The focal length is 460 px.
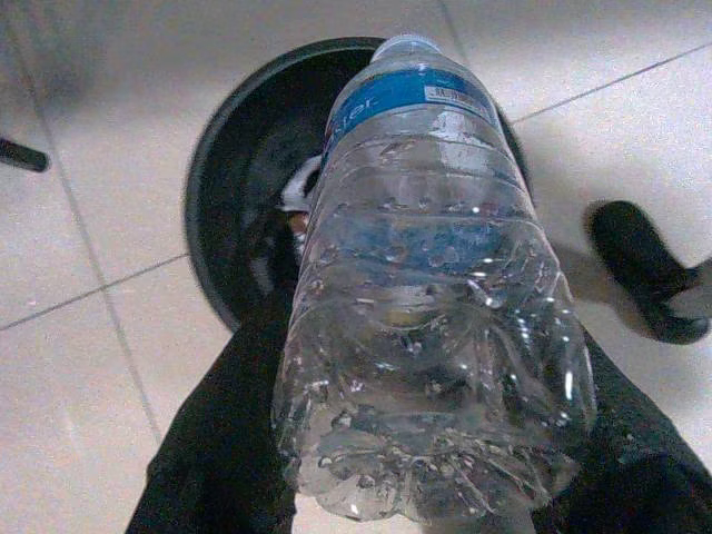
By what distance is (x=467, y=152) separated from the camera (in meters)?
0.101

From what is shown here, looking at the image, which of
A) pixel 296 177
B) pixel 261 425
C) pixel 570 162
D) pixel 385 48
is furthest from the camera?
pixel 570 162

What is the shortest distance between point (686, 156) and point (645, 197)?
7.0 centimetres

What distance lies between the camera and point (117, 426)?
60.1 centimetres

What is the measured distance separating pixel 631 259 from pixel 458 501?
0.564 meters

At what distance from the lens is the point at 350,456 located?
2.60 inches

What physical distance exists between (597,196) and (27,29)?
2.518 feet

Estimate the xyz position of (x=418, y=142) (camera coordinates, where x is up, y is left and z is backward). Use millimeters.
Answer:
(28, -14, -105)

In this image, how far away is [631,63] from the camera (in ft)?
1.835

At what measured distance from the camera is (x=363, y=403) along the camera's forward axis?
6.3cm

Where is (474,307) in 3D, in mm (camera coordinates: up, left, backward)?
(-6, -17, -68)

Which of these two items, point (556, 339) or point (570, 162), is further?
point (570, 162)

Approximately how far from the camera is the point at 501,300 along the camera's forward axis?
0.227ft

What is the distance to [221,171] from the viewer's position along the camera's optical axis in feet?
1.172

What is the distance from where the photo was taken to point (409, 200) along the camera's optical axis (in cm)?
8.7

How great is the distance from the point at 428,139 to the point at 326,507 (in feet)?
0.259

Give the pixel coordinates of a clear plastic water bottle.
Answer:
(428,278)

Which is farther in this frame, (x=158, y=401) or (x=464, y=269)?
(x=158, y=401)
